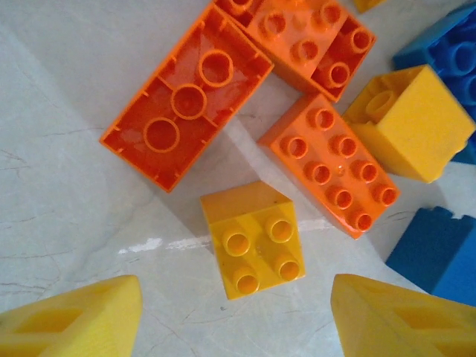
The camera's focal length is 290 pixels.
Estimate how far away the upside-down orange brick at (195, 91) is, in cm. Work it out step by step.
True span ≈ 6.2 cm
Opposite edges: (134, 166), (242, 34)
Apparent span = √((242 - 134)² + (166 - 34)²) = 171 px
Depth = focal length × true span / apparent span = 290 × 6.2 / 171 = 10.5 cm
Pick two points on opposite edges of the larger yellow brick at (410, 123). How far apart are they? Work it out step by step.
True span ≈ 5.1 cm
Opposite edges: (374, 77), (445, 166)
Apparent span = √((445 - 374)² + (166 - 77)²) = 114 px
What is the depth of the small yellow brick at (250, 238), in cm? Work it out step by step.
True span ≈ 3.1 cm
Opposite edges: (214, 249), (297, 226)
Apparent span = √((297 - 214)² + (249 - 226)²) = 86 px
Depth = focal length × true span / apparent span = 290 × 3.1 / 86 = 10.5 cm
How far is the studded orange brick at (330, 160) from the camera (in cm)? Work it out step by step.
True span ≈ 6.5 cm
Opposite edges: (285, 113), (381, 214)
Apparent span = √((381 - 285)² + (214 - 113)²) = 139 px
Depth = focal length × true span / apparent span = 290 × 6.5 / 139 = 13.6 cm
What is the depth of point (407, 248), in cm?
15.8
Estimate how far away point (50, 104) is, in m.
0.118
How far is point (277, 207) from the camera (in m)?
0.104
